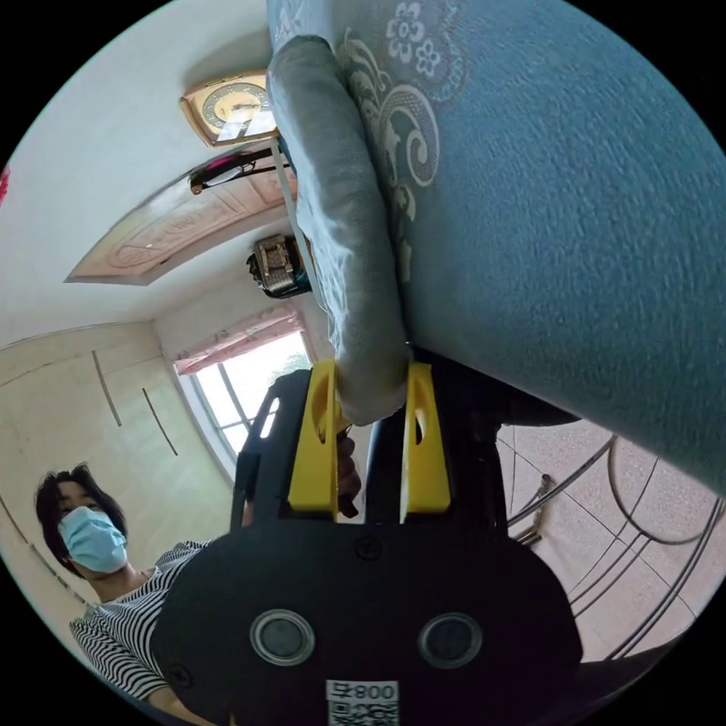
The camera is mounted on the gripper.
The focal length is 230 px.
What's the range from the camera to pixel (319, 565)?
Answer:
Close to 4 centimeters.
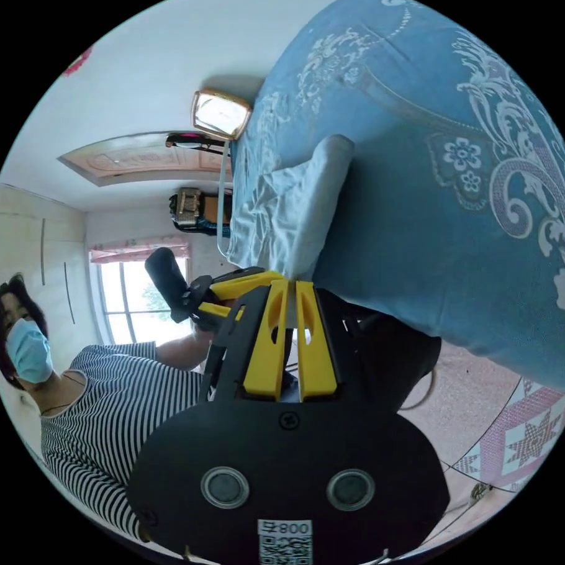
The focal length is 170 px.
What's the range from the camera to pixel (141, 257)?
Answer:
Close to 298 centimeters.
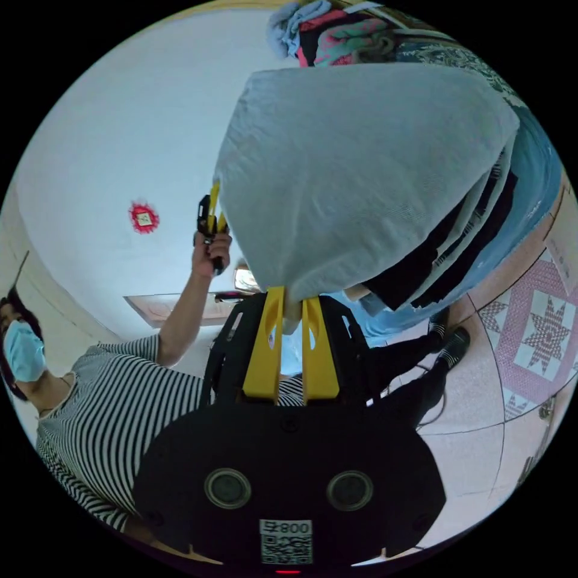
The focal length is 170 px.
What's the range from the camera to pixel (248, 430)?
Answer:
Close to 4 centimeters.
